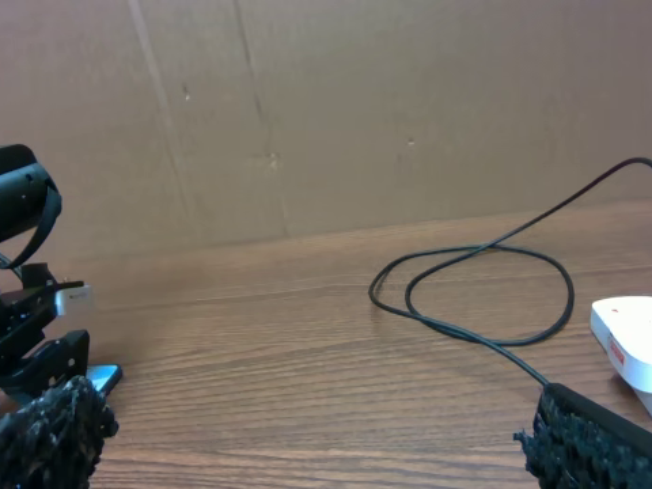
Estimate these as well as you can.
**Compared with the point at (292, 147), is the point at (613, 232) farther from the camera? True or false?**
False.

**How far into the scene is the point at (186, 94), counting from the camera?**
It's roughly 58.7 centimeters from the lens.

**Give me the depth of the point at (448, 216).**
Estimated at 60.0 centimeters.

**What's the depth of the point at (52, 116) in this frame?**
Its depth is about 62.9 centimeters.

**In the actual world, the point at (292, 147) is how far from the point at (613, 232)?**
About 39.9 centimeters.

**Say the depth of the point at (174, 344).**
The depth is 46.2 centimeters.

**What's the length of the vector from the point at (186, 94) to the point at (448, 216)?**
Roughly 39.0 centimeters.

